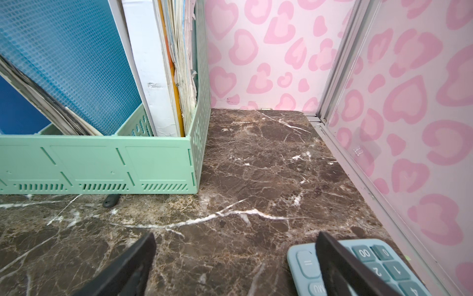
What's the left-right separation from the fingertips to the mint file organizer at pixel [97, 167], in metres? Answer: Left: 0.174 m
What's the left-right separation from the fingertips to the pale blue calculator at pixel [364, 253], in metres? Answer: Right: 0.137 m
How far vertically does the pale blue calculator at pixel [364, 253] sit from the gripper's forward line, in the gripper's own frame, in metres? Answer: Down: 0.083 m
How far forward is the pale blue calculator at pixel [364, 253], measured from the fingertips along where the gripper points, in metres? Answer: ~0.049 m
From the tips of the fingers, how far forward along the approach axis is the mint file organizer at pixel [97, 167], in metres? Answer: ~0.112 m
